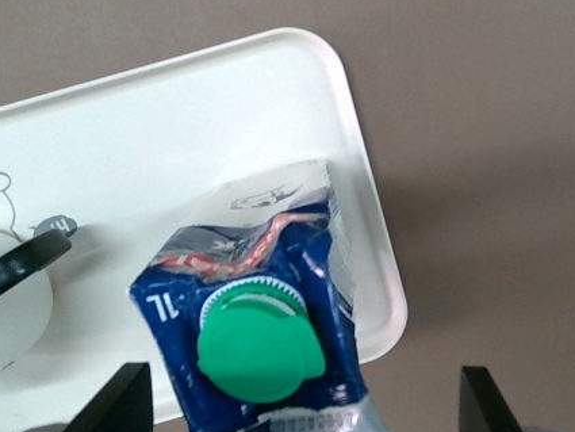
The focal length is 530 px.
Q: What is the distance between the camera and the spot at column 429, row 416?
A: It's 14.4 in away.
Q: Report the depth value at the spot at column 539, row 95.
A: About 12.5 in from the camera.
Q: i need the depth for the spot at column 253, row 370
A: 5.7 in or so.
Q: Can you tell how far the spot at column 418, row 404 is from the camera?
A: I'd say 14.3 in.
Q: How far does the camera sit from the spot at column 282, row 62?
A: Around 12.5 in.
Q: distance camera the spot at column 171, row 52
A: Maybe 12.7 in.
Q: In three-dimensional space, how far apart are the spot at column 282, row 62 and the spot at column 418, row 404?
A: ~9.8 in
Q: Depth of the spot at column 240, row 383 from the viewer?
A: Depth: 5.8 in.
